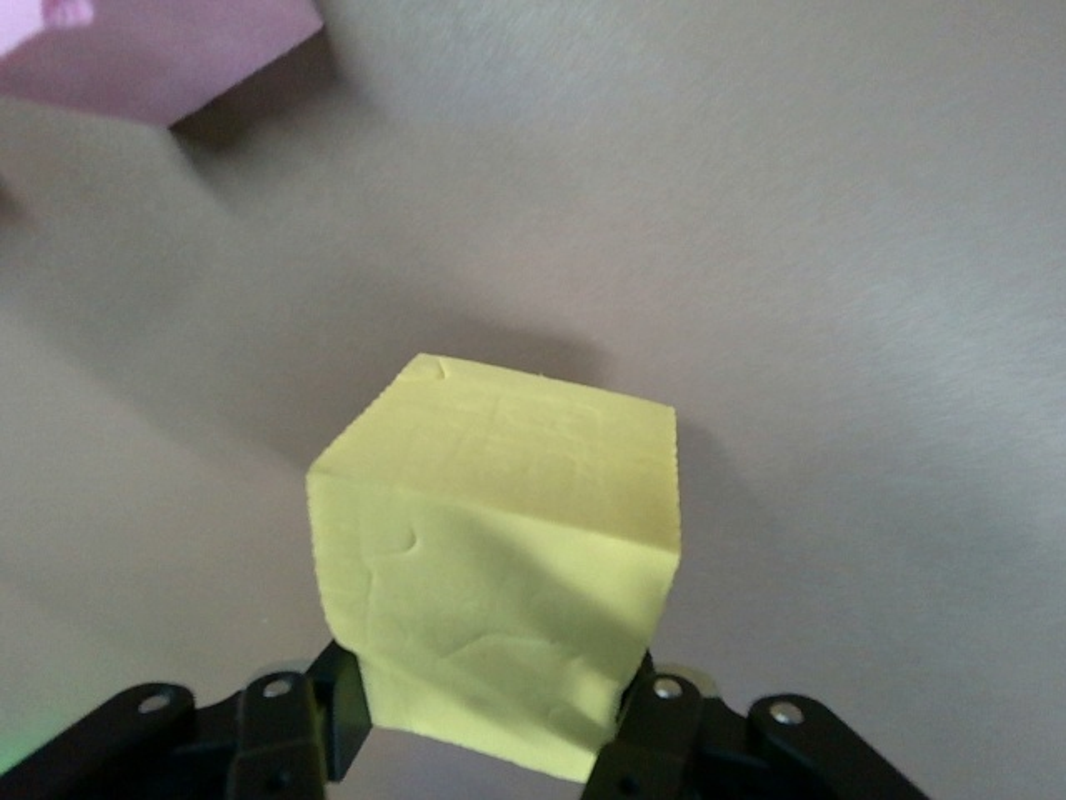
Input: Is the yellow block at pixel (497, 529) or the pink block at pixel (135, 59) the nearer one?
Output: the yellow block
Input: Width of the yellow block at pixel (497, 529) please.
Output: approx. 0.061m
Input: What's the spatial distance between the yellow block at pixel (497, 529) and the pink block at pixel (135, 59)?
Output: approx. 0.142m
